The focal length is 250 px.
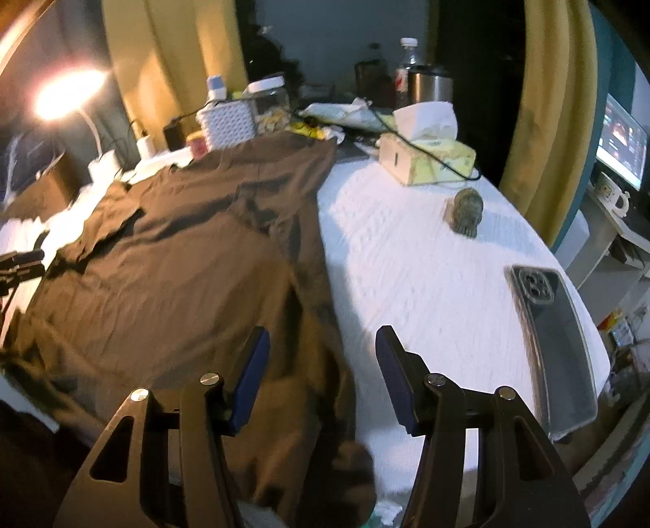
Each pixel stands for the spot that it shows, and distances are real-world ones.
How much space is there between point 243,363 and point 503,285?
8.80 inches

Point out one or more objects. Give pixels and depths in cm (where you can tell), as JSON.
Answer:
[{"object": "tissue box", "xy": [427, 159], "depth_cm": 27.6}, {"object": "cloth", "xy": [406, 264], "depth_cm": 21.5}, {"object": "phone", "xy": [552, 337]}, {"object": "small dark figurine", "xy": [465, 213], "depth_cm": 21.9}]

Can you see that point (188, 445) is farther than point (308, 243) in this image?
No

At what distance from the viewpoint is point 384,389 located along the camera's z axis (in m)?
0.143

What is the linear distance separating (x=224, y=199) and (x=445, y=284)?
0.879 feet

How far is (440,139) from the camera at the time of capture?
0.301m

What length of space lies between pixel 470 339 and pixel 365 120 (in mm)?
382

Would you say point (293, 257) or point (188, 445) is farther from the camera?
point (293, 257)

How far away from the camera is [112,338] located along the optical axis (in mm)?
170

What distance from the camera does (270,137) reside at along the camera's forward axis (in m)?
0.385

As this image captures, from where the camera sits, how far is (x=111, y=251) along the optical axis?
256 mm

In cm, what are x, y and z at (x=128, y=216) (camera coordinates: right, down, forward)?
(-28.5, -7.2, 28.3)

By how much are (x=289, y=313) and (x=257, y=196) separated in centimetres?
17.2

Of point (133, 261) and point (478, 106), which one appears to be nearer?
point (133, 261)

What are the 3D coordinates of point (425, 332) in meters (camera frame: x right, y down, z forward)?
(0.076, 0.049, 0.169)

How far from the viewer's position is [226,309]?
0.191 metres

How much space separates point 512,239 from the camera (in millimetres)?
228

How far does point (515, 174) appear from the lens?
15.93 inches
